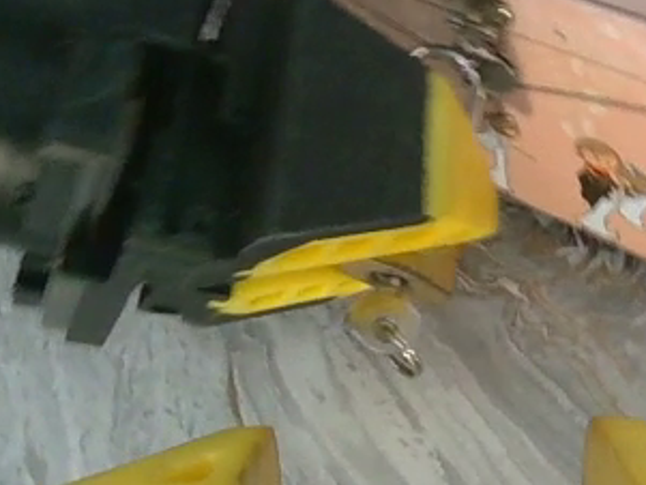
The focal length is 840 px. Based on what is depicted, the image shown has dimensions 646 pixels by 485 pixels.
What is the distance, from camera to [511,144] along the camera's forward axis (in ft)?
0.803

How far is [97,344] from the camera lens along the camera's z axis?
205 mm

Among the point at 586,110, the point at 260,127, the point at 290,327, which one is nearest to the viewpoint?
the point at 260,127

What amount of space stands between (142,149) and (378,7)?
11.1cm

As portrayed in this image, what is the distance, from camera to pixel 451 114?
17.8 cm

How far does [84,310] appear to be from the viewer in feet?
0.599

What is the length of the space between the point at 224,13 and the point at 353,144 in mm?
39

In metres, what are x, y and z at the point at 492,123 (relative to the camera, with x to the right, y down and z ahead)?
(0.050, -0.035, 0.243)

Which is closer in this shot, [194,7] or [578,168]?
[194,7]

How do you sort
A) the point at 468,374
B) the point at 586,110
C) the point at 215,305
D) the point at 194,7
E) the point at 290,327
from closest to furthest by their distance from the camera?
the point at 194,7 < the point at 215,305 < the point at 586,110 < the point at 468,374 < the point at 290,327

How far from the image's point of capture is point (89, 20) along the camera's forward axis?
0.433 feet

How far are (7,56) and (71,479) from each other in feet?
0.449

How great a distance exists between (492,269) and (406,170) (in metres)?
0.100

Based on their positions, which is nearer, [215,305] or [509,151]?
[215,305]

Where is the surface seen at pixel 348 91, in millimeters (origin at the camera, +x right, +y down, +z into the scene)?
(5, -31, 168)

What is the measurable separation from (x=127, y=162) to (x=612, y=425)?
3.92 inches

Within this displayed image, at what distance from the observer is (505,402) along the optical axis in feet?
0.761

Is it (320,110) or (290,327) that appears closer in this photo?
(320,110)

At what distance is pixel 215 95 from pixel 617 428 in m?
0.106

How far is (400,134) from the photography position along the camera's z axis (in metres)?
0.169

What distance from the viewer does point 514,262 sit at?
258 mm

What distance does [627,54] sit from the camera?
193 mm

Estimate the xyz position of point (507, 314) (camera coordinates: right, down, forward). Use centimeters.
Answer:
(5.5, 2.1, 24.8)
